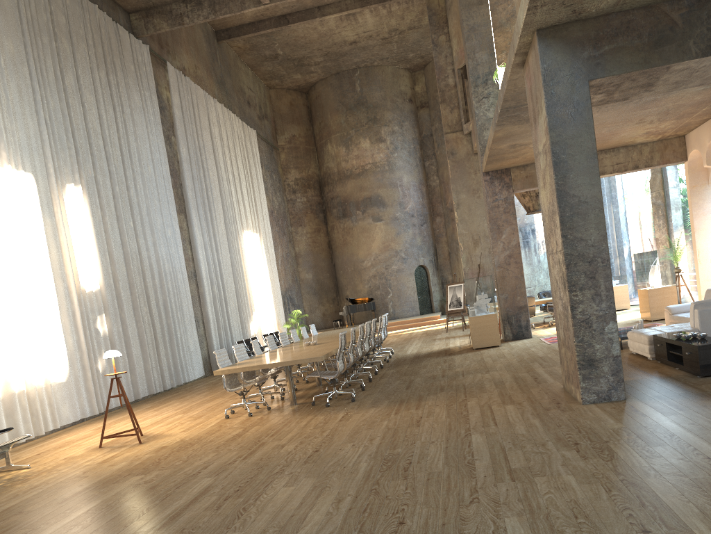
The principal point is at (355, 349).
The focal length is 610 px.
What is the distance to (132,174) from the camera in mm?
14042

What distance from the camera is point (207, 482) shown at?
18.4ft

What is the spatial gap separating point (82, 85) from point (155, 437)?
8.14m

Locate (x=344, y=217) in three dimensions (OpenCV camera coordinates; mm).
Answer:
(-528, -6061, 28131)

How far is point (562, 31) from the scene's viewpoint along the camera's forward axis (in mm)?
6102

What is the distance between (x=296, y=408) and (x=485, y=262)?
43.7 ft

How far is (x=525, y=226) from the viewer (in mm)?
26657

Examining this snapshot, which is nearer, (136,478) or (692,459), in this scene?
(692,459)

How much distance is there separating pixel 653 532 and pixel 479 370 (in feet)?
22.5

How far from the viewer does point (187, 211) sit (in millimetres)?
16970

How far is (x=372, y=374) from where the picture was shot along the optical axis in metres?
11.7

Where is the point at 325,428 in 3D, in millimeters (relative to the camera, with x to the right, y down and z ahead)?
(-359, 938, 7251)

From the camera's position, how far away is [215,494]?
5.17 metres

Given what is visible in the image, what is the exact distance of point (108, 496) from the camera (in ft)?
18.5

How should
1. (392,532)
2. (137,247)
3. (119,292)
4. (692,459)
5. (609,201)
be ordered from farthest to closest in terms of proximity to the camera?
(609,201), (137,247), (119,292), (692,459), (392,532)

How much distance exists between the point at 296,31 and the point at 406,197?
8.38 m

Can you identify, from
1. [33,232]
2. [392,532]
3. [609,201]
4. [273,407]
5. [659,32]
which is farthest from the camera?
[609,201]

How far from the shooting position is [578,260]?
248 inches

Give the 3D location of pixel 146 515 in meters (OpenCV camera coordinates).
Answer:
(-1.68, 1.33, 4.88)

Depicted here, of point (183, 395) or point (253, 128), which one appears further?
point (253, 128)

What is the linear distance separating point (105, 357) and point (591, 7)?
6.94 metres

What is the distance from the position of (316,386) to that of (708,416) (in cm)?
699

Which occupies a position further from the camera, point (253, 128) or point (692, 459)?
point (253, 128)
